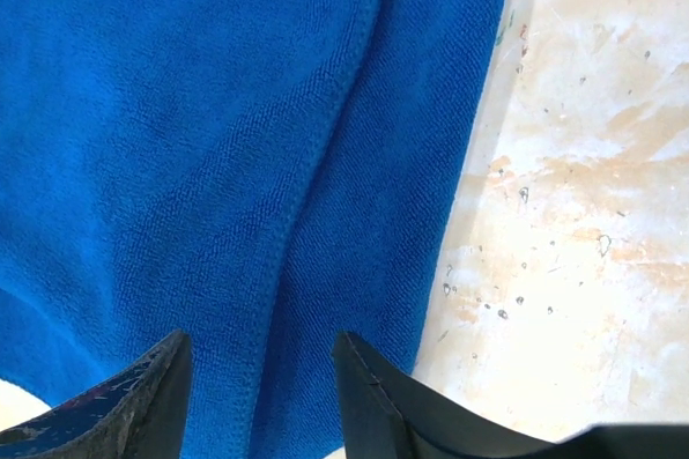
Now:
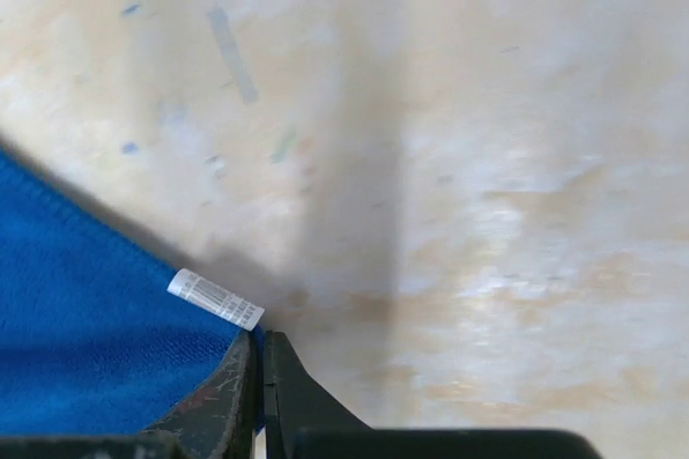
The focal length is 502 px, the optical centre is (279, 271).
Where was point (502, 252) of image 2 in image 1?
out of view
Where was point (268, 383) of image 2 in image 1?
on the gripper
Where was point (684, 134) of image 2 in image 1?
out of view
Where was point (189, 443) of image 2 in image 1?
on the gripper
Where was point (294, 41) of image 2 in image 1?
out of view
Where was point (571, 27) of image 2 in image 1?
out of view
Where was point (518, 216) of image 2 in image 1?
out of view
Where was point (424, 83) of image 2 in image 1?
out of view
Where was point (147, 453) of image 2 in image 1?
on the gripper
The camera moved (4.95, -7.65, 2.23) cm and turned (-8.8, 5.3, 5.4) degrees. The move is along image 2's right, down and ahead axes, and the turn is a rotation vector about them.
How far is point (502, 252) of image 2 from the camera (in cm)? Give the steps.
Same point in image 1: out of view, so can't triangulate
Estimated depth ≈ 13.0 cm
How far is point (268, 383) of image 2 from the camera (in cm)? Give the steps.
Same point in image 1: it moves with the camera, so can't triangulate
Estimated depth ≈ 10.3 cm
